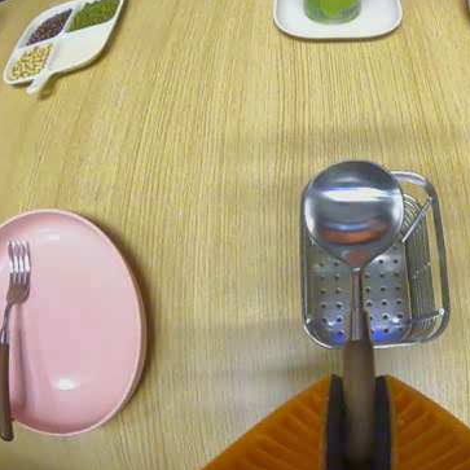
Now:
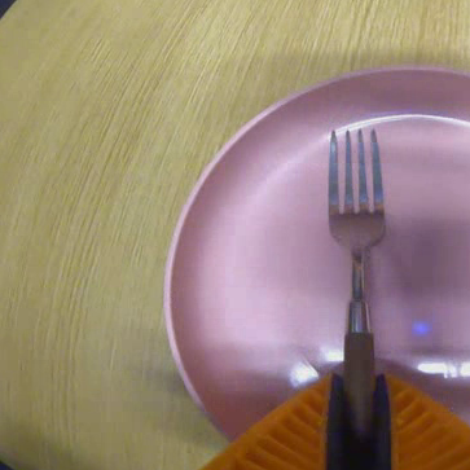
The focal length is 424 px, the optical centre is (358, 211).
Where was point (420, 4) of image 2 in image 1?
[66, 144]
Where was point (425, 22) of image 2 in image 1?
[66, 159]
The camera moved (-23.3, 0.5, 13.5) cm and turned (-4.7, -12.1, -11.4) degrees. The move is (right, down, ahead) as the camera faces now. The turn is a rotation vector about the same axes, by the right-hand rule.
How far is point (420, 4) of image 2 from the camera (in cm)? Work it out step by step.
In image 1: (66, 144)
Lens distortion: too large to triangulate
Estimated depth ≈ 25.6 cm
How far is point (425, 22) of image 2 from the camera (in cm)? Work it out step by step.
In image 1: (66, 159)
Lens distortion: too large to triangulate
Estimated depth ≈ 24.9 cm
